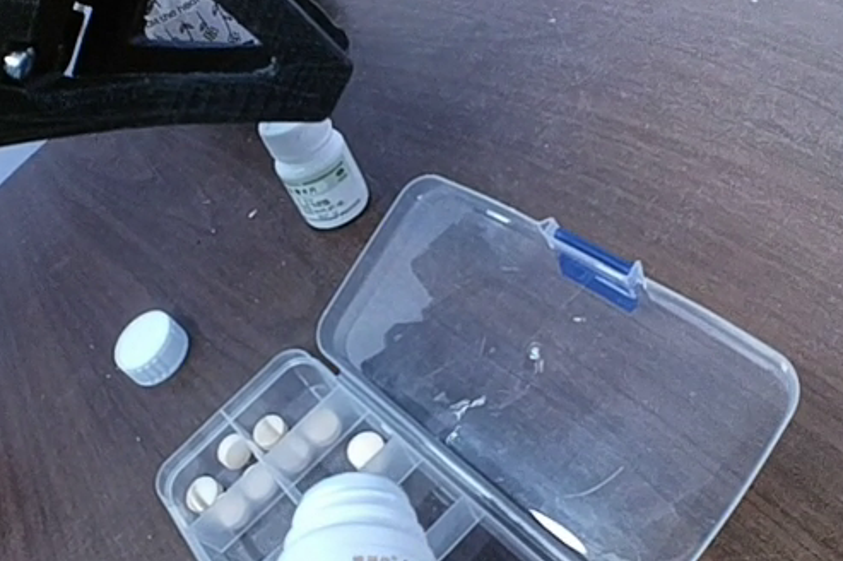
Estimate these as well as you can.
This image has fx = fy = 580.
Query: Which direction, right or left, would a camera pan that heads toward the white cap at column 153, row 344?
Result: left
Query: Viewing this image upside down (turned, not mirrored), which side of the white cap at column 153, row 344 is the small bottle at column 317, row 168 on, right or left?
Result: left
